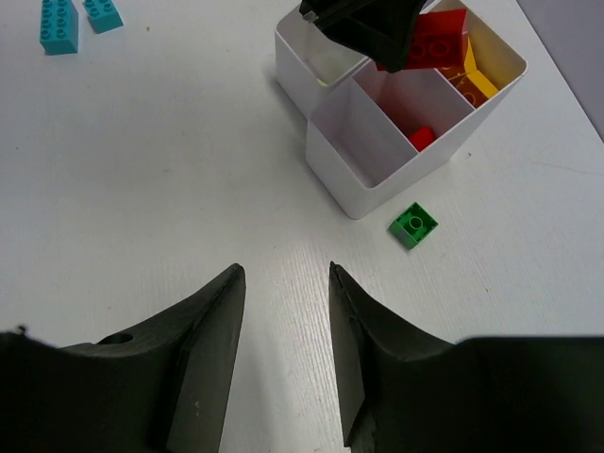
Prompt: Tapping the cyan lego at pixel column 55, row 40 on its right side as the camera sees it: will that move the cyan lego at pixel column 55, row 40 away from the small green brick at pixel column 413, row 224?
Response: Yes.

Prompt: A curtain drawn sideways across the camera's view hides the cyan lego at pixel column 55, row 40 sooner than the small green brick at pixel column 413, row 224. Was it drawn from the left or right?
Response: Left.

